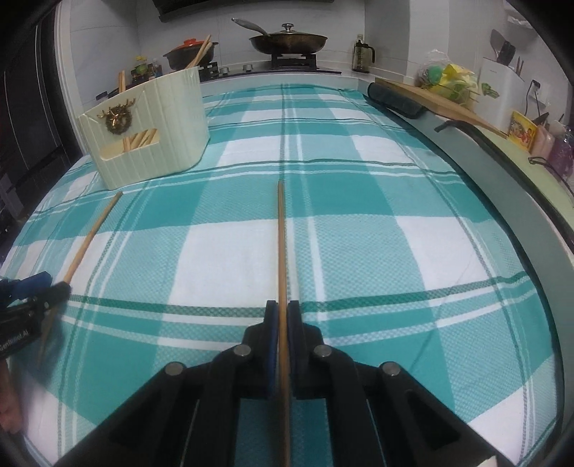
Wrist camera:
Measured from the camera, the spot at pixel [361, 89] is 19.9 inches away.
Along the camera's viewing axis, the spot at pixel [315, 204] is 7.3 inches out.
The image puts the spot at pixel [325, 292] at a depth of 5.2 inches.
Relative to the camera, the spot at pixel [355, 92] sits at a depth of 20.8 inches.
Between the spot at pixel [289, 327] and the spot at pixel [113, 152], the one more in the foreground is the spot at pixel [289, 327].
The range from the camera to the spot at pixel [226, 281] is 5.5 inches.
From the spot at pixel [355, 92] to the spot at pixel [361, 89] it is 1.1 inches.
